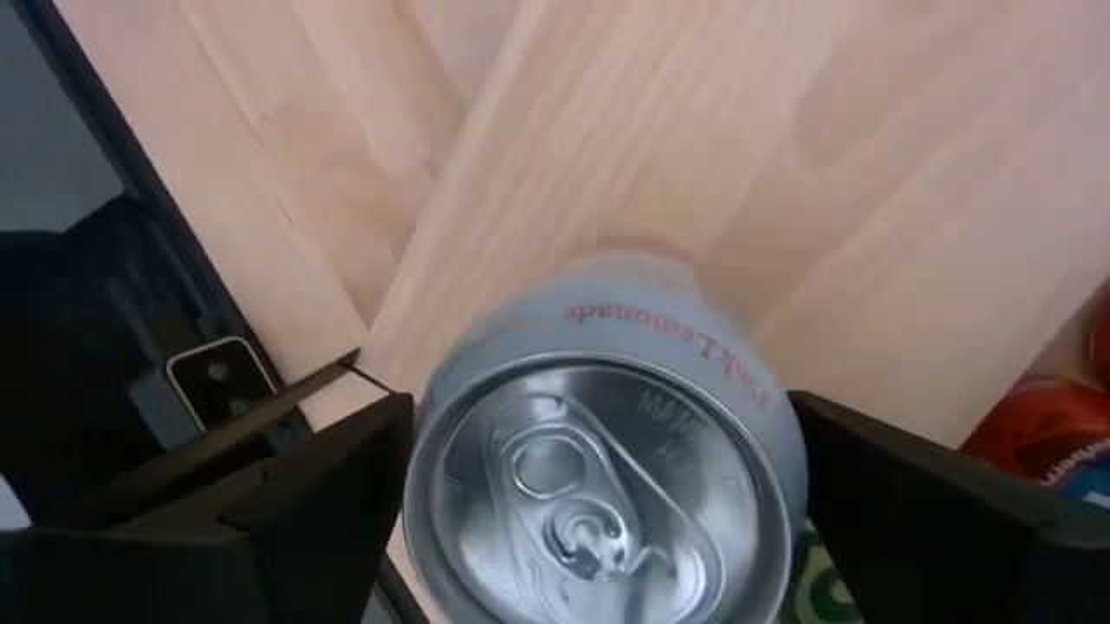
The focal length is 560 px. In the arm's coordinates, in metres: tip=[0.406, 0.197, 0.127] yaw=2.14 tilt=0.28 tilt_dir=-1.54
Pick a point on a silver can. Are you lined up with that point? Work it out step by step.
Silver can: at (606, 460)
Spot straight below the gripper: (606, 410)
Offset right in the picture ≈ 0.004 m
Offset up in the picture ≈ 0.002 m
Picture right, in the arm's axes = (cos(yaw), sin(yaw)) = (cos(2.14), sin(2.14)) = (-0.539, 0.842)
Picture up, in the arm's axes = (-sin(yaw), cos(yaw)) = (-0.842, -0.539)
Move = offset right × picture right + offset up × picture up = 0.004 × (-0.539, 0.842) + 0.002 × (-0.842, -0.539) = (-0.004, 0.002) m
Target = tip + move = (0.406, 0.197) + (-0.004, 0.002) = (0.402, 0.199) m
Length of the move = √((-0.004)² + 0.002²) = 0.004 m
Lined up (within 0.02 m)? 0.004 < 0.02, so yes
